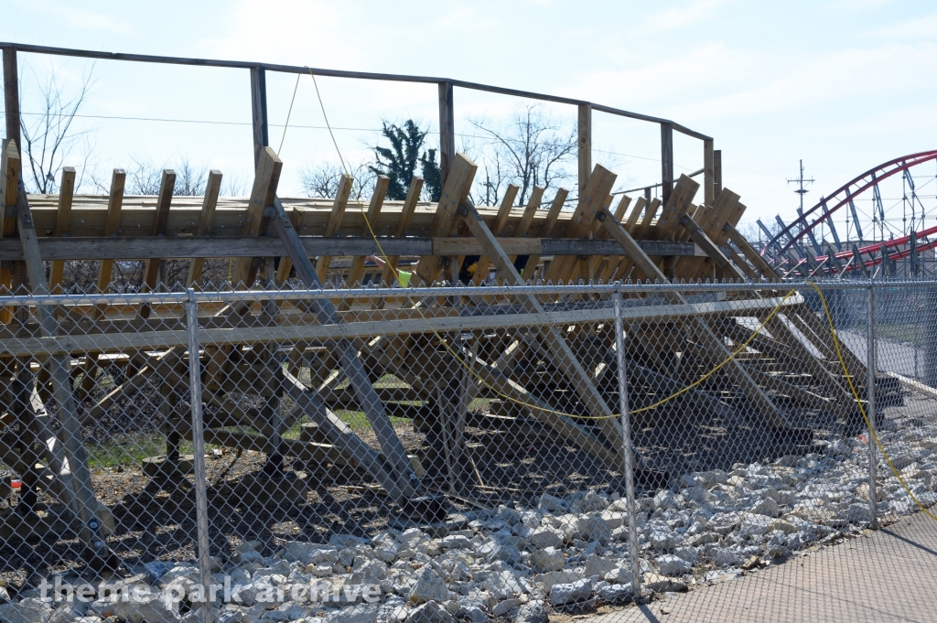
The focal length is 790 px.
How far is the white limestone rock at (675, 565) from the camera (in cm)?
473.4
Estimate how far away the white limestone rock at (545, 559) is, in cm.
483.6
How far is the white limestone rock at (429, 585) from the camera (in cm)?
419.1
